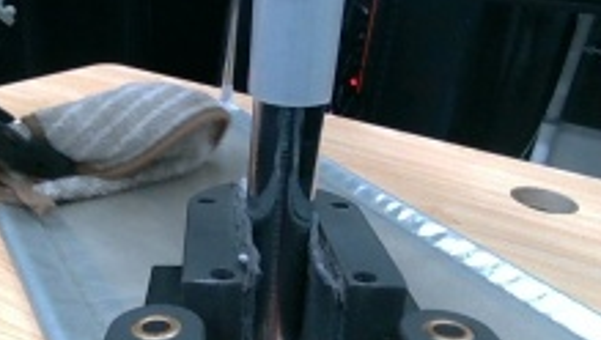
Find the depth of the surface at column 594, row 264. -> The range from the camera to the surface at column 594, row 264 is 41.0 centimetres.
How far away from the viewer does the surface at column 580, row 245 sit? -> The surface at column 580, row 245 lies at roughly 43.7 centimetres from the camera.
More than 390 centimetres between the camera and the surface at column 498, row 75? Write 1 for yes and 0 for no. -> 0
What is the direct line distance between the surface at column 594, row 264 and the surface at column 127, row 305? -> The distance separating the surface at column 594, row 264 and the surface at column 127, row 305 is roughly 29.9 centimetres.
